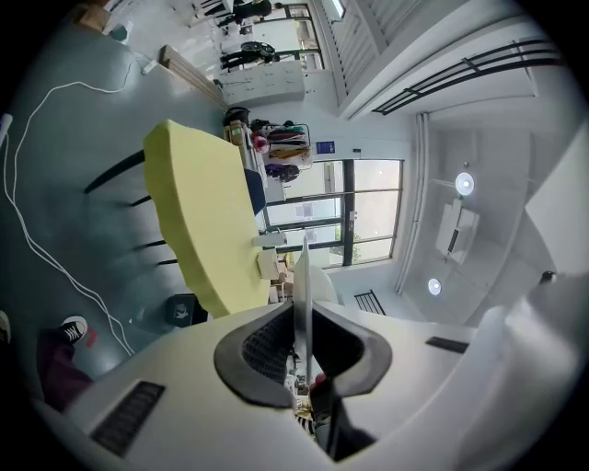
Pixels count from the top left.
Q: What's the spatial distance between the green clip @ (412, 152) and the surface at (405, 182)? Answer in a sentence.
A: This image doesn't seem to have a green clip in it.
Q: I need to know if the table @ (199, 211) is closer than 0.89 metres to the camera.
A: Yes
